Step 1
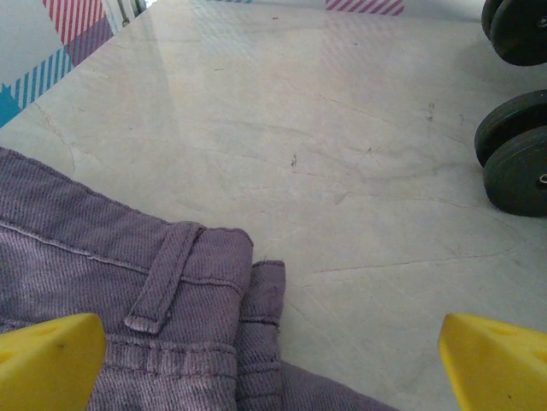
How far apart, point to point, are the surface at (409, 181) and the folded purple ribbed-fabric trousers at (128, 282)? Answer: About 17.0 cm.
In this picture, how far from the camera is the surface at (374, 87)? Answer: About 27.7 cm.
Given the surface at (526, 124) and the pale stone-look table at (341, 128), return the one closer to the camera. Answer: The surface at (526, 124).
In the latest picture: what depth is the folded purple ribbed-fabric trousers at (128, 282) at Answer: About 12.6 cm.
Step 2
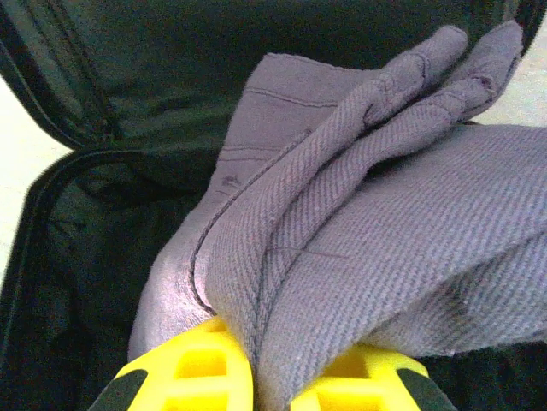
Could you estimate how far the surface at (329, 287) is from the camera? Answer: About 6.4 cm.
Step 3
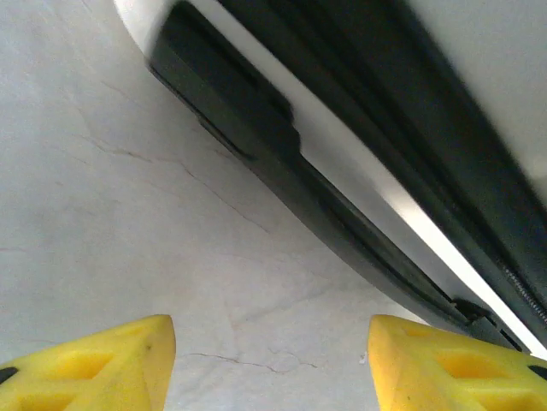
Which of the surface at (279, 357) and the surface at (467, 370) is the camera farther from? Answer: The surface at (279, 357).
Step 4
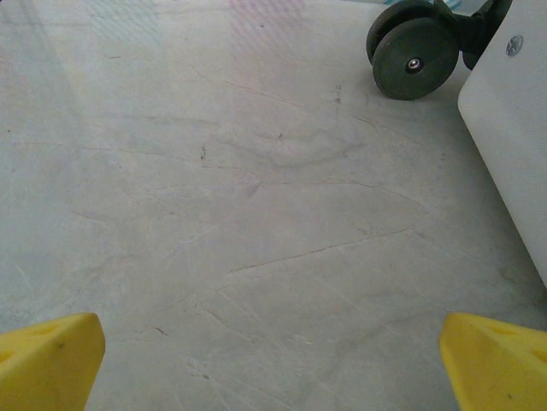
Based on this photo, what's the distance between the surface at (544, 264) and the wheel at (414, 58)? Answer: About 15.7 cm.
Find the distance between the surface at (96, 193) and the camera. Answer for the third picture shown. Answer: About 13.9 cm.
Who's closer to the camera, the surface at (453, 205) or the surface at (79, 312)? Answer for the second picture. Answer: The surface at (453, 205).
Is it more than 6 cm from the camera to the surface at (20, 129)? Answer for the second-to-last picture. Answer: Yep.
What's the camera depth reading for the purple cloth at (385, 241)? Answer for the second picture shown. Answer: About 6.5 cm.
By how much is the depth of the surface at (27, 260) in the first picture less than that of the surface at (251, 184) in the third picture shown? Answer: 5.0 cm.
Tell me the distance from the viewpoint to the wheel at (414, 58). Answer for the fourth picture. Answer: About 23.3 cm.
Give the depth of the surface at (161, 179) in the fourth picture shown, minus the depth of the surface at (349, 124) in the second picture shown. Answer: 11.8 cm.
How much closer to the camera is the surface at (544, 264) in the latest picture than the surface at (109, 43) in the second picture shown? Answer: 10.2 cm.
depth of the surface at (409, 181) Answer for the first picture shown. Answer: About 20.9 cm.
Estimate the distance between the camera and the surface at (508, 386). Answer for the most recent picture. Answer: About 6.9 cm.
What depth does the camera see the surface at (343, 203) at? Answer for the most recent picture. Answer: About 19.2 cm.
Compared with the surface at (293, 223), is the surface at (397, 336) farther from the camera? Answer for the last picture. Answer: Nope.
